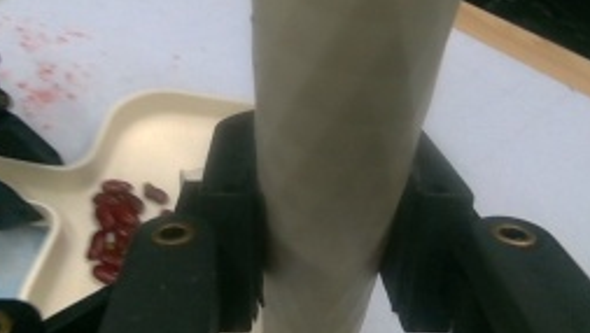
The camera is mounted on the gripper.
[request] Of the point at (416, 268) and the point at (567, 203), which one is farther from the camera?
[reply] The point at (567, 203)
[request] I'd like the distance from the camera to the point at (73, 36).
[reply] About 38 cm
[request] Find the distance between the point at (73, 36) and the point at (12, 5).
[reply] About 7 cm
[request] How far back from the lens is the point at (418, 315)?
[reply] About 8 cm
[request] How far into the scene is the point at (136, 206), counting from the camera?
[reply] About 26 cm
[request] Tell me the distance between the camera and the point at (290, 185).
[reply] About 7 cm
